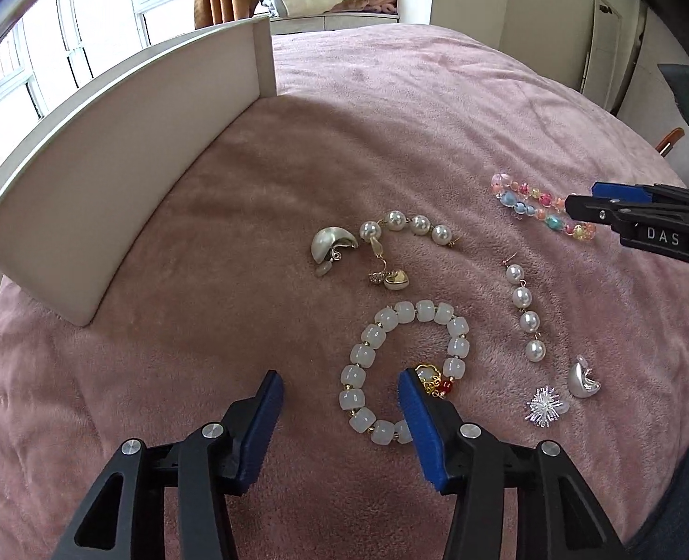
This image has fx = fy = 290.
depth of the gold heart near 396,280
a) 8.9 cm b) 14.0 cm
b

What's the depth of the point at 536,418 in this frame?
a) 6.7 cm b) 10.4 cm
b

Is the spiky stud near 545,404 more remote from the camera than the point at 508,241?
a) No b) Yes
a

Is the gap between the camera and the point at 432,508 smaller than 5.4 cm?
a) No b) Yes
a

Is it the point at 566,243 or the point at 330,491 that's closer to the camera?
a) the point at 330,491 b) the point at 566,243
a

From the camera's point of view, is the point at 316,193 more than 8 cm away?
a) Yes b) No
a

